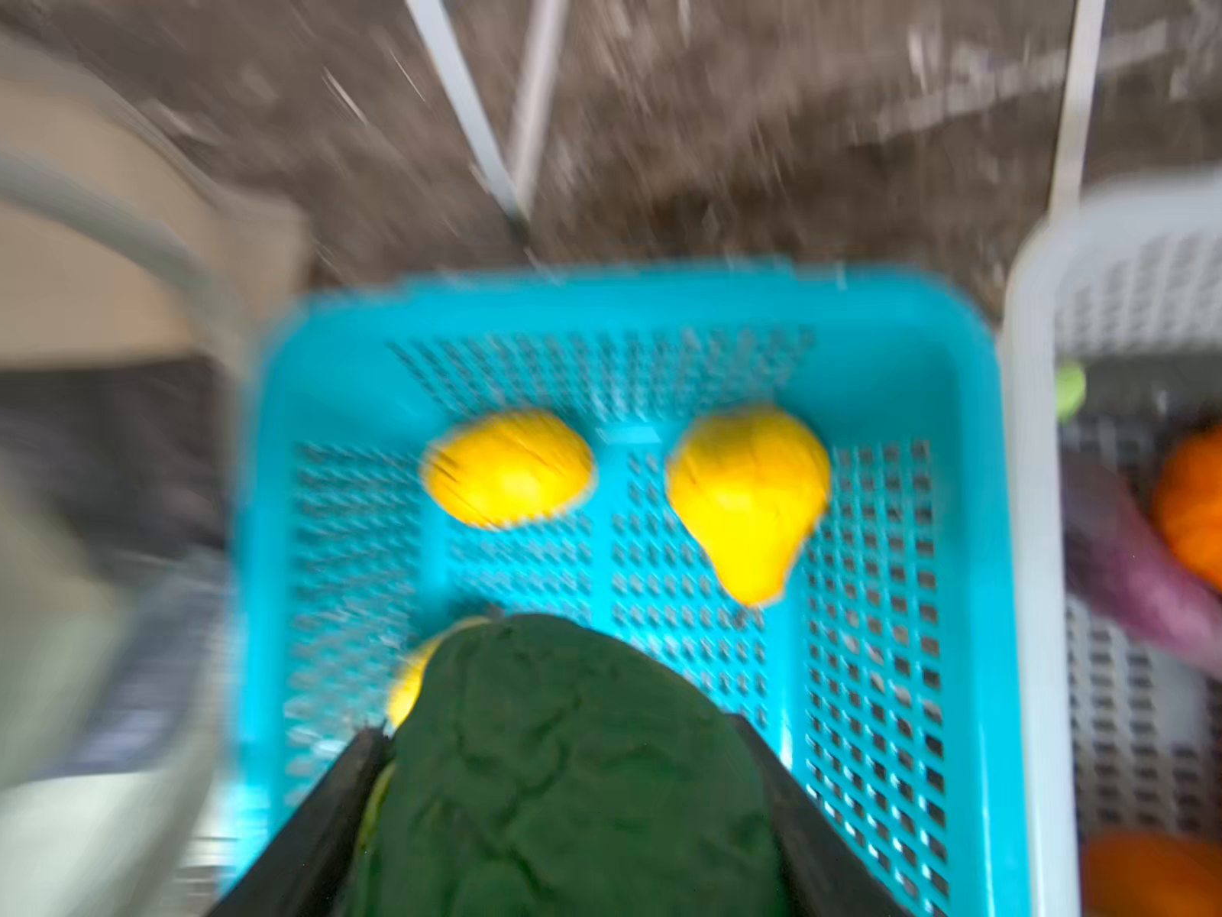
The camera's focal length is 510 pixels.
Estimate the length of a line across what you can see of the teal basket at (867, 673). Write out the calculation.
Actual size ~ 26.4 cm
Edge pixels: (241, 582), (1011, 591)
Size in the image = sqrt((1011 - 241)**2 + (591 - 582)**2) = 770 px
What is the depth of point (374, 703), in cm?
24.9
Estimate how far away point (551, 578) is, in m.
0.29
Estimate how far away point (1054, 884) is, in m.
0.16
